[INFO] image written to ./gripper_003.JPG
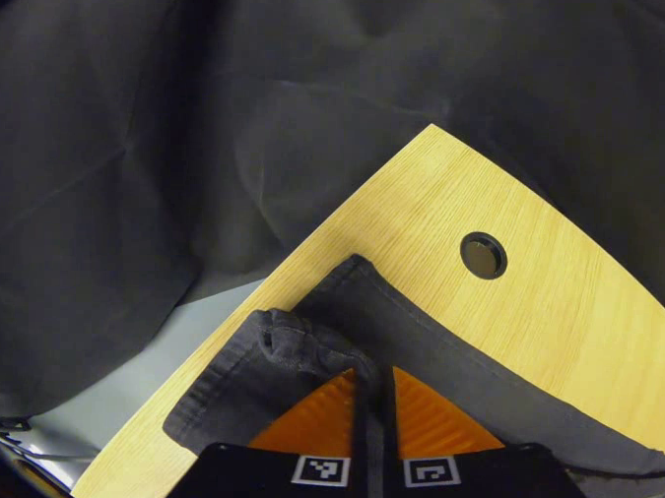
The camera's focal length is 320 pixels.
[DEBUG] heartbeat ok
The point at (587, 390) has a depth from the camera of 20.0 cm.
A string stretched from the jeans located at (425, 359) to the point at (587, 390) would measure 19.4 cm.
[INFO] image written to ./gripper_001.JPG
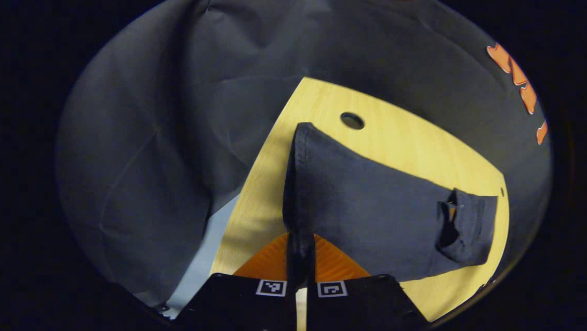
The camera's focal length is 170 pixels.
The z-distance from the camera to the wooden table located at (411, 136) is 29.8 cm.
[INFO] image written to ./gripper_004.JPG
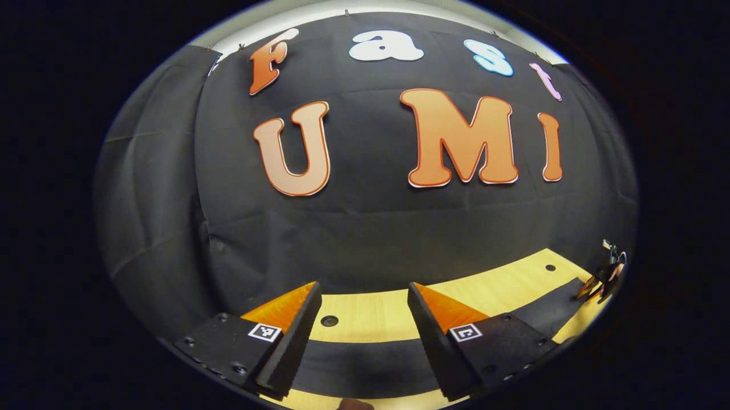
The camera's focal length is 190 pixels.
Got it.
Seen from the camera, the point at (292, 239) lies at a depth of 54.5 cm.
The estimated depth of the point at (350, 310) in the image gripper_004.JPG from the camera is 48.3 cm.
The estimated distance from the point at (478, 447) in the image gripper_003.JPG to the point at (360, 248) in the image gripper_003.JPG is 16.5 cm.
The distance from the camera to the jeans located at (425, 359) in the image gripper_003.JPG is 19.6 cm.
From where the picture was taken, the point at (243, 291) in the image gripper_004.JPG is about 55.2 cm away.
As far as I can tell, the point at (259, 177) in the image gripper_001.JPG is 21.7 cm from the camera.
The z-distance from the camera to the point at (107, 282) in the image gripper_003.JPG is 49.6 cm.
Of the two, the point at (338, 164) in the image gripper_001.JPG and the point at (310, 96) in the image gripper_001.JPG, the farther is the point at (310, 96) in the image gripper_001.JPG.
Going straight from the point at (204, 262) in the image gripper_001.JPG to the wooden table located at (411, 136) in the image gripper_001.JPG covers 118.6 cm.
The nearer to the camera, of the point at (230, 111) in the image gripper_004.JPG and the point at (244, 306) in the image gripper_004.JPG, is the point at (230, 111) in the image gripper_004.JPG.
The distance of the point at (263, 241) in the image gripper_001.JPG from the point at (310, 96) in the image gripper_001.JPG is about 30.9 cm.
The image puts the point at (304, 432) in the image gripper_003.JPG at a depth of 9.2 cm.
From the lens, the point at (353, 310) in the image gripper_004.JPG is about 48.0 cm away.
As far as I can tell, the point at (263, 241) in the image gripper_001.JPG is 17.7 cm from the camera.
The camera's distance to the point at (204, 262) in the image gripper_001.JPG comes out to 74.2 cm.
